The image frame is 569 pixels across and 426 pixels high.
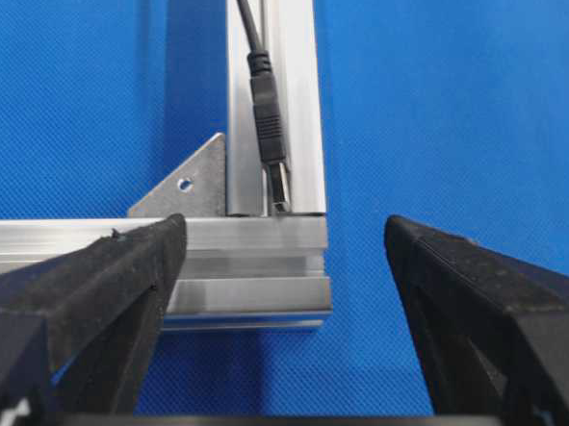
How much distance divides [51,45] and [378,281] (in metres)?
0.146

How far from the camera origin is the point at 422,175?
222 mm

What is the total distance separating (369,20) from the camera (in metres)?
0.244

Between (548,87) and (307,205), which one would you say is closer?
(307,205)

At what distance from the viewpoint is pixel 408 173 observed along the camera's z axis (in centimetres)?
22.2

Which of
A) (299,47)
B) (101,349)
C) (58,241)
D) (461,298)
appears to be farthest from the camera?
(299,47)

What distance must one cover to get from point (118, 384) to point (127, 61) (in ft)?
0.464

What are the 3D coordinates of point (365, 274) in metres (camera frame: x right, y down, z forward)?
(0.027, 0.021, 0.207)

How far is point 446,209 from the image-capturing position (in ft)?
0.717

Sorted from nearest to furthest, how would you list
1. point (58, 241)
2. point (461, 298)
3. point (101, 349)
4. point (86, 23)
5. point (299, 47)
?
point (461, 298)
point (101, 349)
point (58, 241)
point (299, 47)
point (86, 23)

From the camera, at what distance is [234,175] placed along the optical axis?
185 millimetres

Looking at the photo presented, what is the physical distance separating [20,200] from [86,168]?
0.078ft

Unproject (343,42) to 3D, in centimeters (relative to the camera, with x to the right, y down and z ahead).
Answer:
(2.3, -6.7, 23.9)

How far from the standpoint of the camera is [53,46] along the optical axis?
0.225 metres

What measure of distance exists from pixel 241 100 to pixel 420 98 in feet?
0.253

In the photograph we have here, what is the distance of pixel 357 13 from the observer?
245 mm

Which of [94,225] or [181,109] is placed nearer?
[94,225]

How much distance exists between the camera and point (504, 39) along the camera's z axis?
0.817 feet

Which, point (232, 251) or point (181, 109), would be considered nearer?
point (232, 251)

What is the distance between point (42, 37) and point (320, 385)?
16.0 centimetres

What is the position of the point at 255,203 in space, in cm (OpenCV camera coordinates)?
(-0.9, -0.3, 18.2)

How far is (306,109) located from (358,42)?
2.42 inches

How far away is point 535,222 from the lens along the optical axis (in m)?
0.221
